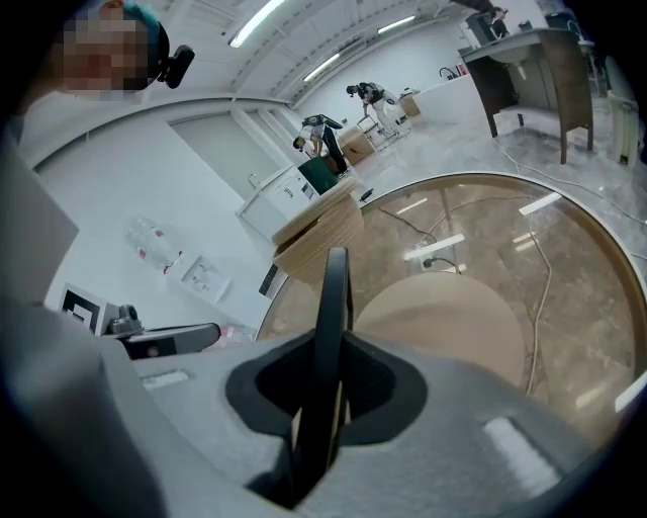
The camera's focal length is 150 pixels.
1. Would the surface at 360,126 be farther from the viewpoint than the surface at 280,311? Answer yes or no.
yes
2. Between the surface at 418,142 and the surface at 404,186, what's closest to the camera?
the surface at 404,186
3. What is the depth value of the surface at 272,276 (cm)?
177 centimetres
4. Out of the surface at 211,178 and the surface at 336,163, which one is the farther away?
the surface at 336,163
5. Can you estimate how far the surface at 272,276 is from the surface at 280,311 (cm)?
149 centimetres
